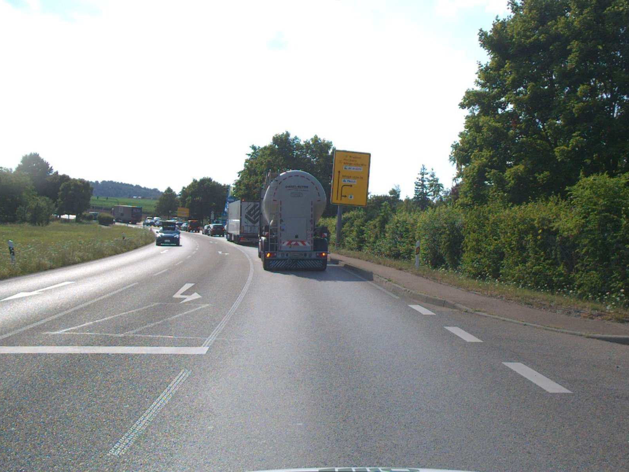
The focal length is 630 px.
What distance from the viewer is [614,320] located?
1128 cm

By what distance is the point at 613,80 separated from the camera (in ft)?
61.7

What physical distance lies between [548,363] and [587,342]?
2.12 m

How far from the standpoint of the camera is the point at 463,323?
1123 cm

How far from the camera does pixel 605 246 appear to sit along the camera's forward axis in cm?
1326

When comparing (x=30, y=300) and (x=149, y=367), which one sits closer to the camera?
(x=149, y=367)

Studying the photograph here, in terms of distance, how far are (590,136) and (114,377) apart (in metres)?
16.1

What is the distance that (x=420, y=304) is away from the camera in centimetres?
1395

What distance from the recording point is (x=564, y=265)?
14321mm

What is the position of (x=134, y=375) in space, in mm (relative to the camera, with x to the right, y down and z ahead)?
(-1911, 1417, 6822)

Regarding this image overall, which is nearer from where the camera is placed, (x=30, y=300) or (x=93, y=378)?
(x=93, y=378)

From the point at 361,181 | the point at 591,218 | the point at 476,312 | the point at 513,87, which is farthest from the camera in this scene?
the point at 361,181

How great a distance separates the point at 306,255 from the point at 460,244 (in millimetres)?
6041

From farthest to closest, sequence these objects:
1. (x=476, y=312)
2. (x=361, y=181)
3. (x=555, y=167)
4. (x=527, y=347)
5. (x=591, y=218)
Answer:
(x=361, y=181), (x=555, y=167), (x=591, y=218), (x=476, y=312), (x=527, y=347)

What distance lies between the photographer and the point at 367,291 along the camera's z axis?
55.6 ft

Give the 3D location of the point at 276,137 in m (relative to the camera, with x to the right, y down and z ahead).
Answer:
(-4.68, -11.50, 78.24)

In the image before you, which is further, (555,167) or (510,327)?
(555,167)

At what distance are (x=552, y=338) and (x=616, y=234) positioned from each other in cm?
425

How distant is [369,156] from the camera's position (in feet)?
142

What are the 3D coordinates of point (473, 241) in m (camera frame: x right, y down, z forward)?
(4.89, 0.17, 19.31)

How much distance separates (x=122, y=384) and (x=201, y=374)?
0.85 meters

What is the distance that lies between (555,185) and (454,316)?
10.3 m

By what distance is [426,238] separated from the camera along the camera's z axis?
2457 centimetres
